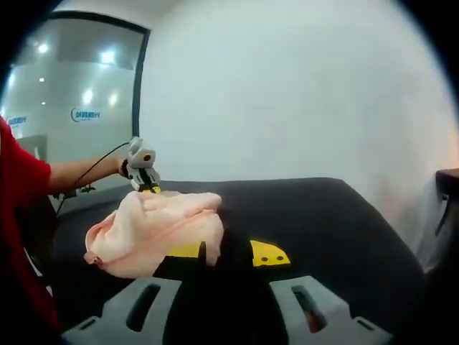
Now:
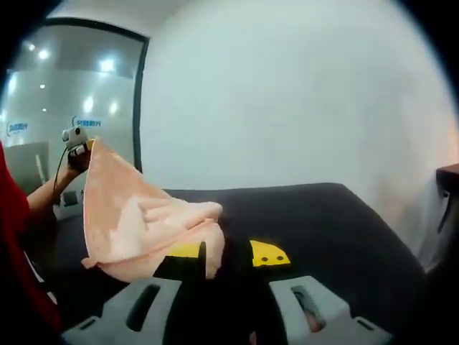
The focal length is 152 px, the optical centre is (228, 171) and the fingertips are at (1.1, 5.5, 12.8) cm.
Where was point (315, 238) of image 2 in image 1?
[314, 234]
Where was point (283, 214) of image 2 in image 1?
[282, 207]
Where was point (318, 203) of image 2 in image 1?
[318, 198]
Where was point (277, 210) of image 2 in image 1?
[275, 204]
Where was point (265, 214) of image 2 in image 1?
[264, 207]
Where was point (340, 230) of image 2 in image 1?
[340, 226]
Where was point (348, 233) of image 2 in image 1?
[348, 229]
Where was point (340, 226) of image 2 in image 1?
[340, 222]
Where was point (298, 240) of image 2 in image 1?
[298, 236]
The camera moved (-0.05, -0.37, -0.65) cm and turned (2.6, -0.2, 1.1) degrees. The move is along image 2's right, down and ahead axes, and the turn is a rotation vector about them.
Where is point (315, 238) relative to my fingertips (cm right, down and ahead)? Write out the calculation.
In image 1: (314, 234)
Lens distortion: too large to triangulate
Depth ≈ 16.1 cm
Right of the camera ≈ 11.5 cm
Down from the camera ≈ 8.8 cm
From the fingertips = (right, down, depth) - fingertips = (11.5, 8.8, 16.1) - (1.1, 5.5, 12.8) = (10.4, 3.3, 3.3) cm
Between the fingers? no
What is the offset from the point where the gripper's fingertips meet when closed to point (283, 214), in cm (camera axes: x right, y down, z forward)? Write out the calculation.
In image 1: (282, 207)
Lens distortion: small
Corrected for the turn = (282, 207) rotated by (-2.6, 0.2, -1.1) degrees = (284, 213)
Parallax in x = 284 - 283 = 1 px, too small to triangulate
Depth ≈ 27.1 cm
Right of the camera ≈ 10.6 cm
Down from the camera ≈ 8.2 cm
From the fingertips = (right, down, depth) - fingertips = (10.6, 8.2, 27.1) - (1.1, 5.5, 12.8) = (9.5, 2.7, 14.3) cm
Between the fingers? no
